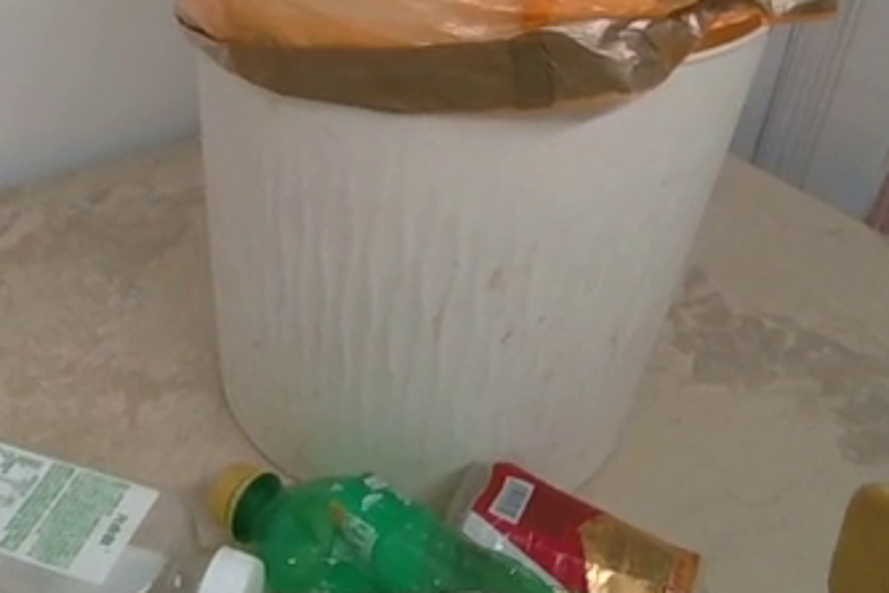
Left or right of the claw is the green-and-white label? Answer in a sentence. It's left for the green-and-white label.
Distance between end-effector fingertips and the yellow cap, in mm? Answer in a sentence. That's about 381 mm.
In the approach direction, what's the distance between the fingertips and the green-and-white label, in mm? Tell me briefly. Something like 256 mm.
